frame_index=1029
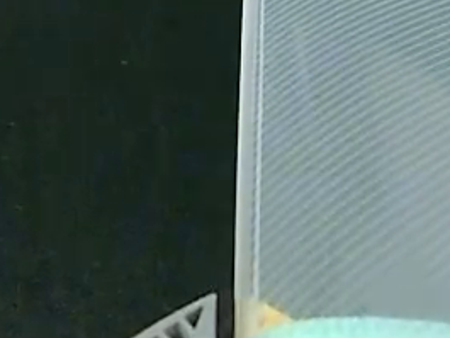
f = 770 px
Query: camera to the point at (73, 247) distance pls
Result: I'd estimate 26.2 centimeters.
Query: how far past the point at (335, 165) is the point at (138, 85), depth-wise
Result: Roughly 6.0 centimeters farther from the camera.
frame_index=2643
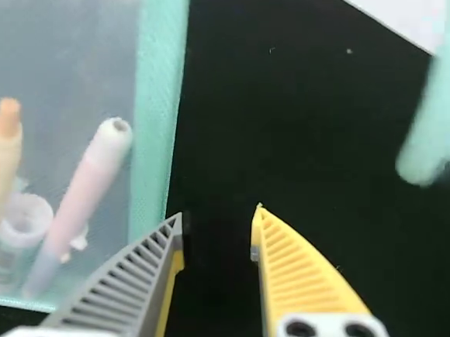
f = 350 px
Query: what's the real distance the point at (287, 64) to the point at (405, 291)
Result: About 24.5 centimeters, straight-line.
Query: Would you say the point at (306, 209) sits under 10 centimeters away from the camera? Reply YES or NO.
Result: NO.
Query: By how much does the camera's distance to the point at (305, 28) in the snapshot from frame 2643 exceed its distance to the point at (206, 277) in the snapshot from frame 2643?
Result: That's about 18.4 centimeters.
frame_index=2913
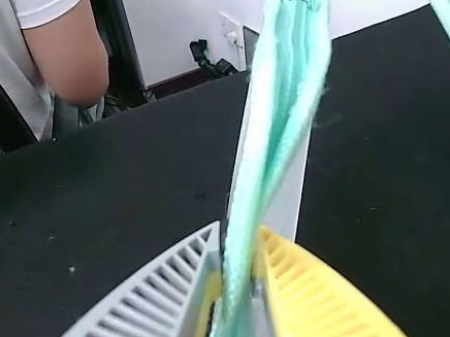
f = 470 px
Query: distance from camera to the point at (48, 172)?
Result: Around 39.9 centimeters.
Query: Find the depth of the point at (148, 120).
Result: 43.3 centimeters from the camera.
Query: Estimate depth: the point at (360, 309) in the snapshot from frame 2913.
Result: The camera is 9.4 centimeters from the point at (360, 309) in the snapshot from frame 2913.
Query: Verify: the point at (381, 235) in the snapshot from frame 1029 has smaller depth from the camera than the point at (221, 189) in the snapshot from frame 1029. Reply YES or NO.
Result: YES.
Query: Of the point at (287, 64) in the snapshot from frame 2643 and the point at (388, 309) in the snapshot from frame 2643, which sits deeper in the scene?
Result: The point at (287, 64) in the snapshot from frame 2643 sits farther back.
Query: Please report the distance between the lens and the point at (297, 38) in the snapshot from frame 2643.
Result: It's about 40.9 centimeters away.
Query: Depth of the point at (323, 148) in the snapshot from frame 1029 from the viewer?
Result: Its depth is about 19.8 centimeters.
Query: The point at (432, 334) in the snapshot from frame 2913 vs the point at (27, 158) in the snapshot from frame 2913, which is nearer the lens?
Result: The point at (432, 334) in the snapshot from frame 2913, I think.
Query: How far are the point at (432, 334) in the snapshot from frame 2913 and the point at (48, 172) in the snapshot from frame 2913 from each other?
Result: ~30.9 centimeters
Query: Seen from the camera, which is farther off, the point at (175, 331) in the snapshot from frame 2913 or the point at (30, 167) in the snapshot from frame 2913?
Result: That would be the point at (30, 167) in the snapshot from frame 2913.
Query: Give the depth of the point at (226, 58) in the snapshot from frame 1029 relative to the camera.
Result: About 25.4 centimeters from the camera.
